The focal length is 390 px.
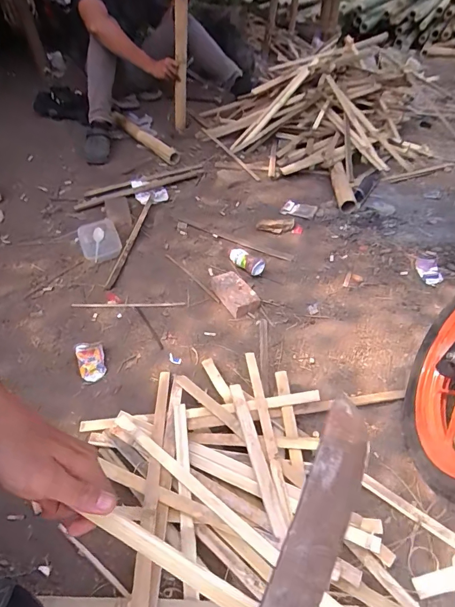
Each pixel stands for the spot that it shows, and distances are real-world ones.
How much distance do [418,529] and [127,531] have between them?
606 millimetres

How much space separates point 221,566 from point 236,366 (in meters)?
0.44

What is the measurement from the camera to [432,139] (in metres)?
2.12

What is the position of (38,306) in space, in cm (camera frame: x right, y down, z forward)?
(-55.5, 1.1, 116.2)

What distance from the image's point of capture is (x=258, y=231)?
1407 mm

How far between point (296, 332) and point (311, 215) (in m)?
0.59

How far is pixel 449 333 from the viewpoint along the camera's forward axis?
2.717ft

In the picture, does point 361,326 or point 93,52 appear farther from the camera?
point 93,52

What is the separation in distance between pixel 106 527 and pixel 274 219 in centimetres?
125.3

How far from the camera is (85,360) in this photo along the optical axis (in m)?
0.97

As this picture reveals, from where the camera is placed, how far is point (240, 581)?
0.60 metres

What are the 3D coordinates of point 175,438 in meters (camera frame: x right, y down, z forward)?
(-0.102, 0.266, 0.754)

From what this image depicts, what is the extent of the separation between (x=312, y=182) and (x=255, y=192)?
0.25 m

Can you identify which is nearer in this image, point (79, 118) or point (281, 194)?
point (281, 194)

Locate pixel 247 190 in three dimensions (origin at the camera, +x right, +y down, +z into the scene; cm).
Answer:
(8.2, -45.5, 162.5)

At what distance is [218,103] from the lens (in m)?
2.32

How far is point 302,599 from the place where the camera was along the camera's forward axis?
0.23 m

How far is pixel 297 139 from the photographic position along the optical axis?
6.219ft

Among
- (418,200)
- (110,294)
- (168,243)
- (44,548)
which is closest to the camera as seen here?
(44,548)

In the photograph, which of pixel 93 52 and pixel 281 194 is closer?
pixel 281 194

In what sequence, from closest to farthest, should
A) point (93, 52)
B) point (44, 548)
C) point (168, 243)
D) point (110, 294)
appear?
point (44, 548), point (110, 294), point (168, 243), point (93, 52)

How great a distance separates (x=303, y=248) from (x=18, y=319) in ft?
2.98

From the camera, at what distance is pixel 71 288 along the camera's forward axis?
48.83 inches
